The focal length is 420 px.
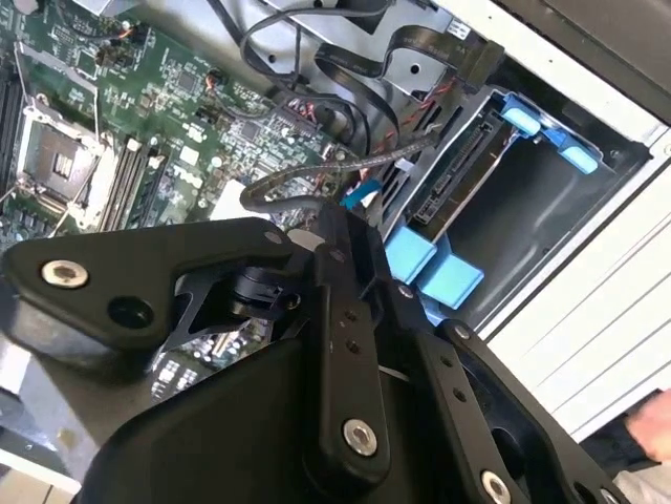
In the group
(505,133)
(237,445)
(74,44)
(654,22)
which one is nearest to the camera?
(237,445)

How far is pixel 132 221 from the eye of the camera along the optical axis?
0.359 metres

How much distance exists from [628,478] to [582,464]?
2.155ft

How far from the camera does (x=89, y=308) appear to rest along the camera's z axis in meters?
0.065

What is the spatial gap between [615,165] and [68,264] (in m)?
0.204

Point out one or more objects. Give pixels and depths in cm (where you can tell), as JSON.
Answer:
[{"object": "grey cable", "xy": [296, 171]}, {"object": "disk", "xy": [458, 171], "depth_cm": 19.4}]

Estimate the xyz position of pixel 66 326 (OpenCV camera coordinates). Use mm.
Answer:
(-40, 11, 62)

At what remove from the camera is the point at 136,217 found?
1.184 feet

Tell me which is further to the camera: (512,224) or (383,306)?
(512,224)

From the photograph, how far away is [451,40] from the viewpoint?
128 millimetres

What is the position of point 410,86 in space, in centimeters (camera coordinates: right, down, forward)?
(4.2, -9.0, 22.8)

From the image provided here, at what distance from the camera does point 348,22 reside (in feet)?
0.715

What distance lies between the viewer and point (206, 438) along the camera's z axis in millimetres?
62

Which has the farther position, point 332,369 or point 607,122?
point 607,122

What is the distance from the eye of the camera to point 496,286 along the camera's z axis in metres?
0.225

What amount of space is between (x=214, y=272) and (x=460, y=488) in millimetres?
64

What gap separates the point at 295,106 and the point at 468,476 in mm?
291

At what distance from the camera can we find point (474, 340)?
115 millimetres
